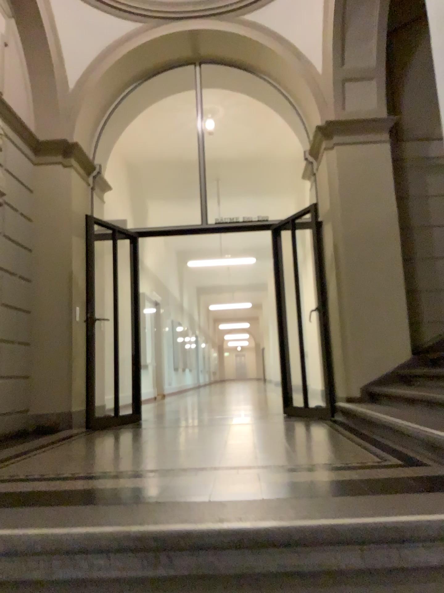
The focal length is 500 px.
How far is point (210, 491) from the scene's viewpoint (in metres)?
1.99

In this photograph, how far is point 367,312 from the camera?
4934 millimetres

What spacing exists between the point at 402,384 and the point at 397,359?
571 millimetres

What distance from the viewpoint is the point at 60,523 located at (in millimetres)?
1626

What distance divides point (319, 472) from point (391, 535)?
0.76 m

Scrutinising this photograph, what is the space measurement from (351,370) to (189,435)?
76.5 inches

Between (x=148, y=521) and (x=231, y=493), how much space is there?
0.43 m

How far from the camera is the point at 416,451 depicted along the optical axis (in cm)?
244

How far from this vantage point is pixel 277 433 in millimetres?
3674

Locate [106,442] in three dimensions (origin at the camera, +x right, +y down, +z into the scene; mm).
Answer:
(-842, 1064, 3604)

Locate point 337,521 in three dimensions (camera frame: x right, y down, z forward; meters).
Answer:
(0.34, 0.68, 1.50)

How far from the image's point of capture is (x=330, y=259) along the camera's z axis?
4.99 meters

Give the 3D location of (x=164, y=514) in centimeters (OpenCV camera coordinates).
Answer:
(-20, 74, 169)

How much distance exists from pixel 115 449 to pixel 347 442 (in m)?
1.47

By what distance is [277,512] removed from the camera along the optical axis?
1.64m

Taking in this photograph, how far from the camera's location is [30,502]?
6.56 feet

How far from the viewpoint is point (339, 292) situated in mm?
4973
